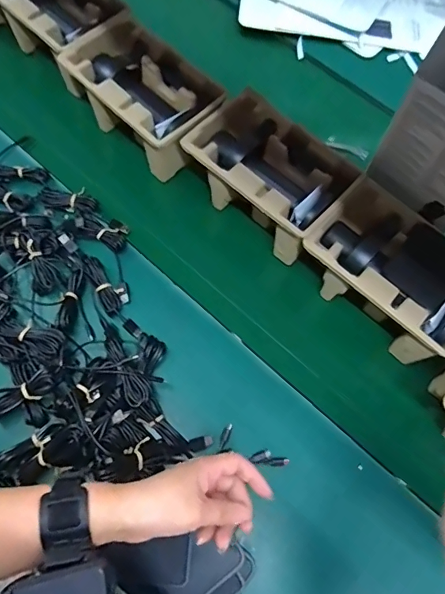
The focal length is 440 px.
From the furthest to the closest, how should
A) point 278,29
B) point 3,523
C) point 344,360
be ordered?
point 278,29 → point 344,360 → point 3,523

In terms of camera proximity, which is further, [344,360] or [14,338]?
[344,360]

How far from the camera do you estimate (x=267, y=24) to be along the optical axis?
83.7 cm

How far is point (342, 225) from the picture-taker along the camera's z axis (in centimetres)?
61.9

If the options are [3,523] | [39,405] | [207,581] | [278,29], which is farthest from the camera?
[278,29]

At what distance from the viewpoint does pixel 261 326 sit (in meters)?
0.837

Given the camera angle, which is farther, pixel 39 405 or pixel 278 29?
pixel 278 29

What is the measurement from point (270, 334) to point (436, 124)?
0.437 m

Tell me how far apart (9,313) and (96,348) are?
0.128 m

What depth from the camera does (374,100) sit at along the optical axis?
874 mm

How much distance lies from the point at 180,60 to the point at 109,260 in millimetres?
324

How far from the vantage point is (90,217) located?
0.673 m

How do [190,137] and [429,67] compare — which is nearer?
[429,67]

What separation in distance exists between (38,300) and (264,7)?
69.2cm

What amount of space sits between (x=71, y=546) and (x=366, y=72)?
0.894m

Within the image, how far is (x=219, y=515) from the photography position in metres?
0.367

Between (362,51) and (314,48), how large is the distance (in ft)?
0.300

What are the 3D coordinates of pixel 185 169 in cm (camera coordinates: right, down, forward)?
(-5.9, -20.7, 72.2)

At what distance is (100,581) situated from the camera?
31.8 centimetres

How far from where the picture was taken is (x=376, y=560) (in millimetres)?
533

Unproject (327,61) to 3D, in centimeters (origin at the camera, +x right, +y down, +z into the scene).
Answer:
(19.9, -44.8, 84.8)

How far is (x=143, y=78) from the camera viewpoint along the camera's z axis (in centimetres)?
68.2

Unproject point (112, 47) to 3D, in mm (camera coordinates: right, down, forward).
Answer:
(-171, -387, 689)
